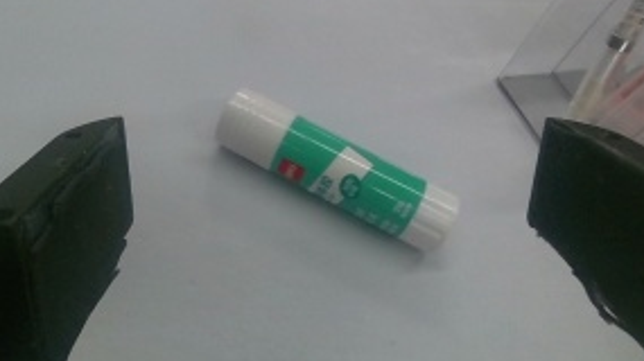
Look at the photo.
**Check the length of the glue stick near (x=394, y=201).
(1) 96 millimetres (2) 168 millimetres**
1

